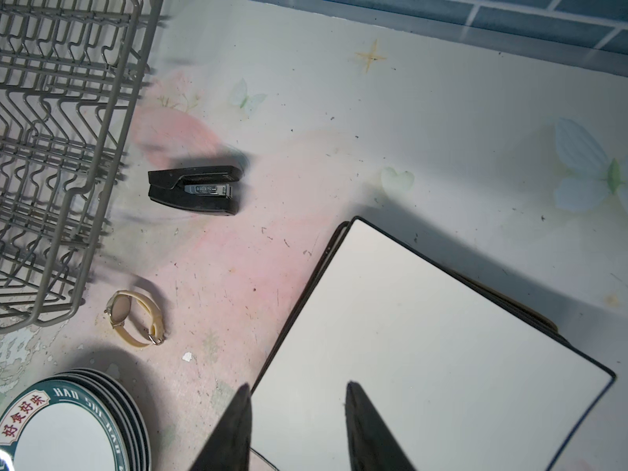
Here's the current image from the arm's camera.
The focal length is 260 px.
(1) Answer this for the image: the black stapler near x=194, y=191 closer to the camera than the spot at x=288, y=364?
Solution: no
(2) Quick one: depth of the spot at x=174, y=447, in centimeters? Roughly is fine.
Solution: 27 cm
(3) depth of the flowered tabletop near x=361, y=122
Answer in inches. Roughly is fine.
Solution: 12 in
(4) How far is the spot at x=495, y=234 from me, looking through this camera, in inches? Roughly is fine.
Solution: 11 in
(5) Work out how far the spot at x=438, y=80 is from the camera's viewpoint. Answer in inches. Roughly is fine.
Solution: 12 in
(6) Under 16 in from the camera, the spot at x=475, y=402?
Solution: yes
